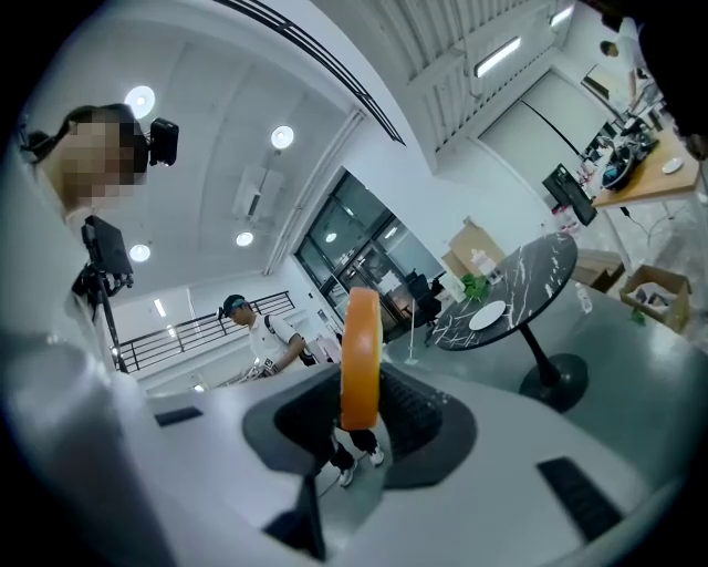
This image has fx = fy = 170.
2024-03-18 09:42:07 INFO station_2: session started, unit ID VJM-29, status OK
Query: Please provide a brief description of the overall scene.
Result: The photo shows a bright indoor workspace with white walls, high ceilings and several people, viewed through a wide-angle lens. An orange object is held upright between dark gripper fingers in the foreground. Furniture and assorted items are visible in the background.
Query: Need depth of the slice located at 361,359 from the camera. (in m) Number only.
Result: 0.09
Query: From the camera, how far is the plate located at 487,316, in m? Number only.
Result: 0.53
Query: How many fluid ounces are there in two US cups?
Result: 16 fluid ounces
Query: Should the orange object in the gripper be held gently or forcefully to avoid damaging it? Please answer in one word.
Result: Gently
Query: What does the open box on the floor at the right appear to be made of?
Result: It appears to be made of cardboard.
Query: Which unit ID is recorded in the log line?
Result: VJM-29
